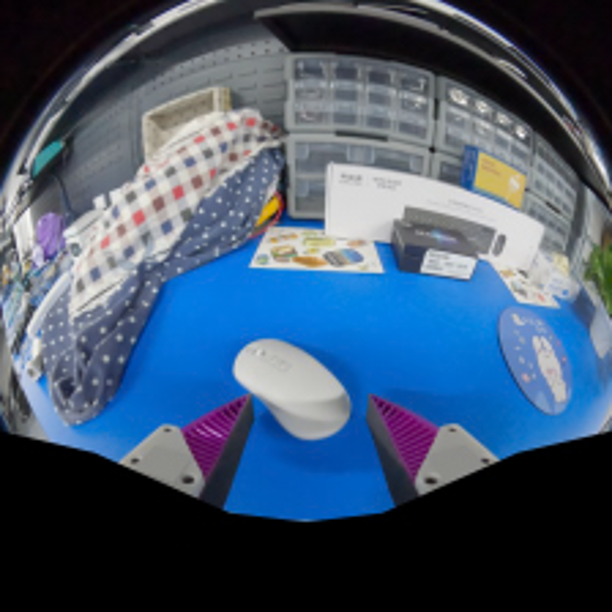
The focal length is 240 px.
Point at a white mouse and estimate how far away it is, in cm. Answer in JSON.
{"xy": [307, 400], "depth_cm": 18.4}
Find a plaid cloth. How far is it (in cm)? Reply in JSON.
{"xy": [154, 209], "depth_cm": 27.3}
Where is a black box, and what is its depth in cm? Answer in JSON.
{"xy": [422, 249], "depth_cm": 32.9}
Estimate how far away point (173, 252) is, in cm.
32.8
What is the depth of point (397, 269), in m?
0.366
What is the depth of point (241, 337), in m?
0.263
